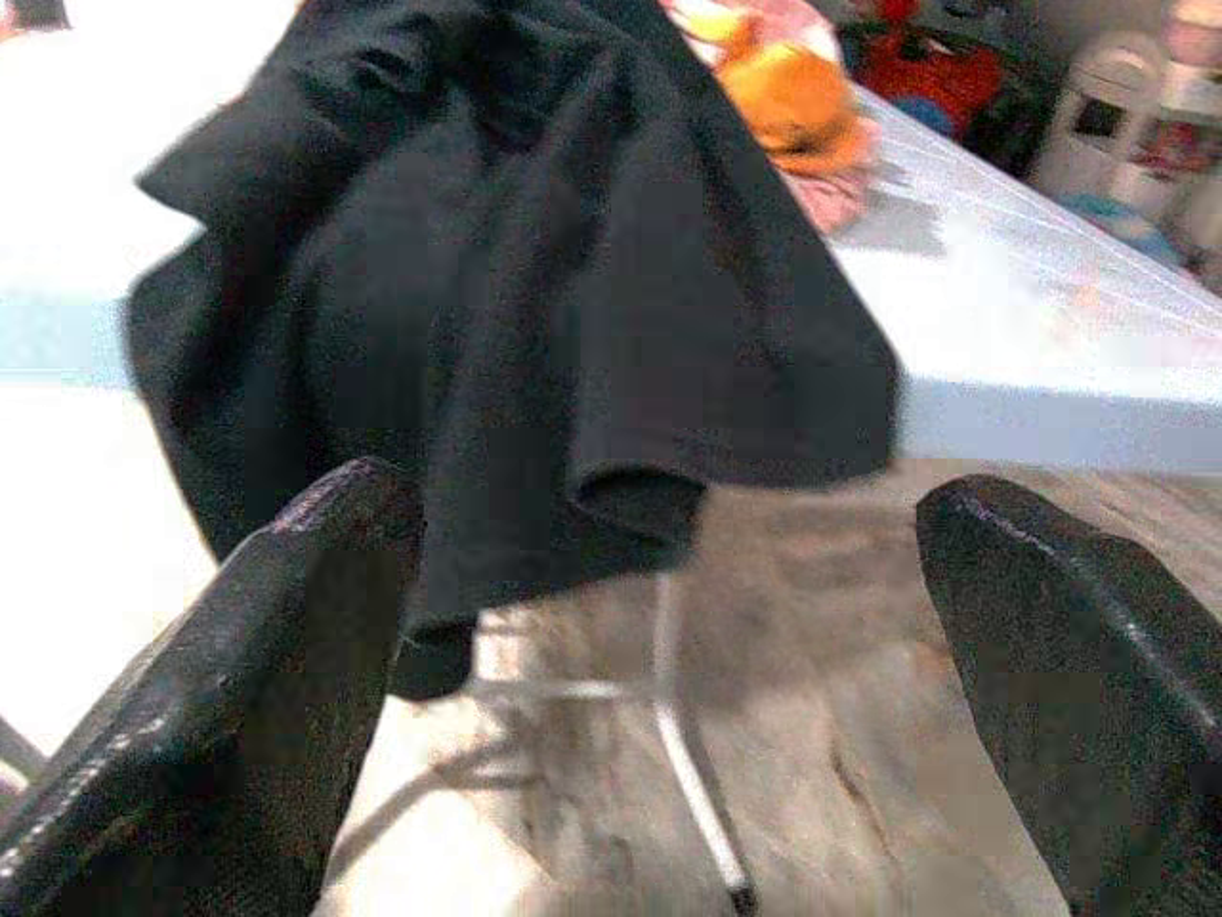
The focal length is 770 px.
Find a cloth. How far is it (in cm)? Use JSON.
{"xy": [503, 258], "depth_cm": 23.7}
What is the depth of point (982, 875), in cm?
84.4
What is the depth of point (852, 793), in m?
0.89
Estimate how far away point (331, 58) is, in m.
0.29
